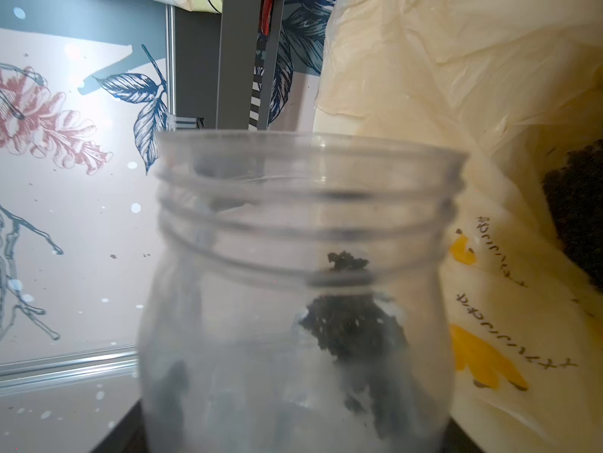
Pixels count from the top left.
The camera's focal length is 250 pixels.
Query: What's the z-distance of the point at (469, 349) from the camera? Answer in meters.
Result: Around 0.187 m
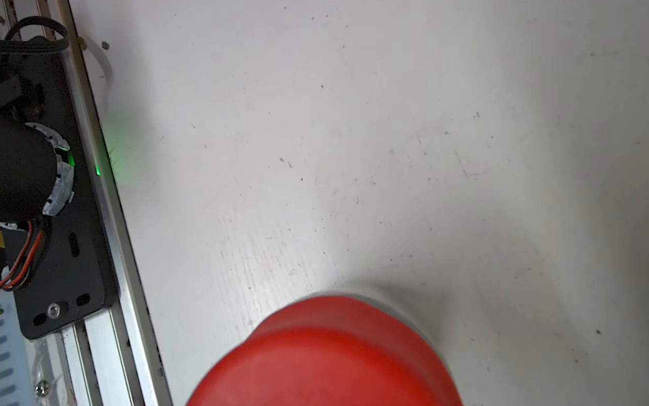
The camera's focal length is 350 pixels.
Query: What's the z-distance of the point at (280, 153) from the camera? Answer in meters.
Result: Around 0.223 m
